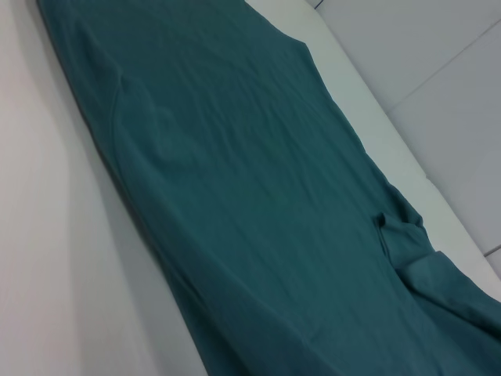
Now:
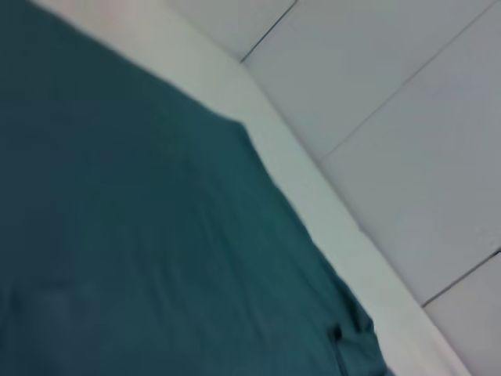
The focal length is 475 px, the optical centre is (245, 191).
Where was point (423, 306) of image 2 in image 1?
[485, 255]
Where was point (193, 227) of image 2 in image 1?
[267, 131]
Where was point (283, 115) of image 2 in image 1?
[355, 63]
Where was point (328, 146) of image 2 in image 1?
[399, 95]
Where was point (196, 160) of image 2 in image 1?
[271, 80]
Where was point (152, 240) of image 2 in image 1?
[231, 130]
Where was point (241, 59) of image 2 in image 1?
[315, 5]
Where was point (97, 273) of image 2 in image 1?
[187, 141]
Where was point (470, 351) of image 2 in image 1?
out of view
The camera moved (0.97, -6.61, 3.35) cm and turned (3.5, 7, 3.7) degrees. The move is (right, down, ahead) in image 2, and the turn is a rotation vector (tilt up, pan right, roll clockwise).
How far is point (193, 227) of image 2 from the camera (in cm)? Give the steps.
Same point in image 1: (267, 131)
Lens distortion: small
Corrected for the turn = (267, 131) rotated by (-3.5, -7, -3.7) degrees = (206, 161)
Disparity in y = 161 - 227 = -66 px
Pixels from centre = 161 - 191 = -30 px
Depth = (focal length × move down - pixels from centre × move ahead) / disparity = (475 × (-6.61) - (-30) × 3.35) / (-66) = (-3139.75 - (-100.5)) / (-66) = -3039.25 / (-66) = 46.0 cm
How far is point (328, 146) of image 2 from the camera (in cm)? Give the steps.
Same point in image 1: (399, 95)
Lens distortion: small
Corrected for the turn = (399, 95) rotated by (-3.5, -7, -3.7) degrees = (331, 120)
Disparity in y = 120 - 146 = -26 px
Pixels from centre = 120 - 191 = -71 px
Depth = (focal length × move down - pixels from centre × move ahead) / disparity = (475 × (-6.61) - (-71) × 3.35) / (-26) = (-3139.75 - (-237.85)) / (-26) = -2901.9 / (-26) = 111.6 cm
